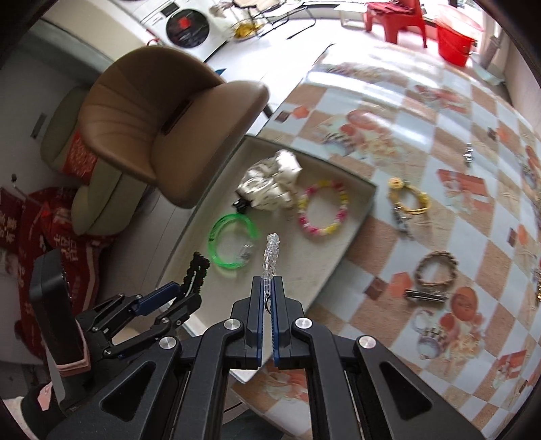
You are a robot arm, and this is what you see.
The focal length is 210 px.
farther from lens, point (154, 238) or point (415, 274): point (154, 238)
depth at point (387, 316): 203mm
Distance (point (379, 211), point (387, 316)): 131mm
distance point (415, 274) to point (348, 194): 132mm
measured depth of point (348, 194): 248mm
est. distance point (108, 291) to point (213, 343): 1963mm
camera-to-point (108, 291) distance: 1391mm
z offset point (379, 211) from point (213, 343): 172mm
